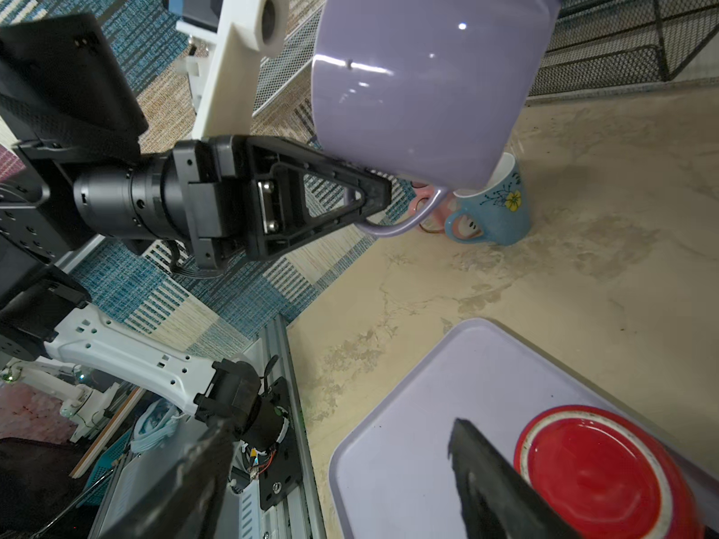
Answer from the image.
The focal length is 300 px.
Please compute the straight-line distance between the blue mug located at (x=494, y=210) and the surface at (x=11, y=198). roughly 46.1 cm
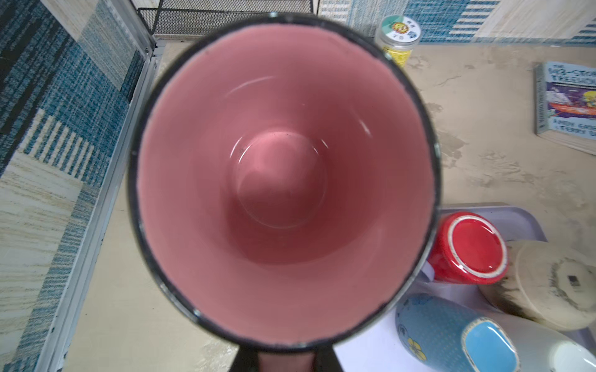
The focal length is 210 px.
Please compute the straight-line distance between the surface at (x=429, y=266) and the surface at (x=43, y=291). roughly 57.4 cm
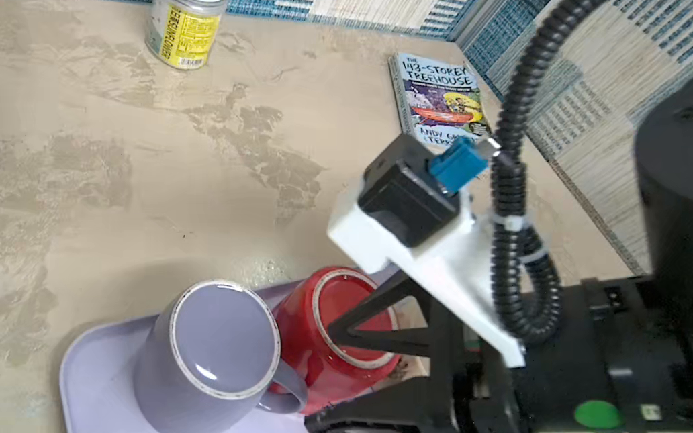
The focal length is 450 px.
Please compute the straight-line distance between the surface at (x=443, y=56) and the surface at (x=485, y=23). roughly 12.1 cm
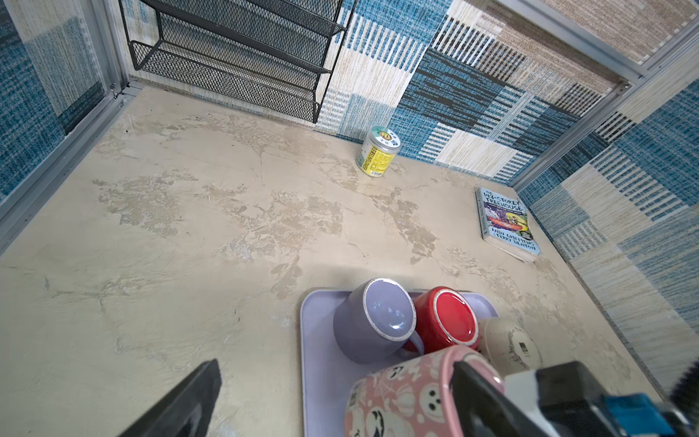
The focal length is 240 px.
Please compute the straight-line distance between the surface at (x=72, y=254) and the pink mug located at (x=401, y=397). roughly 39.6 cm
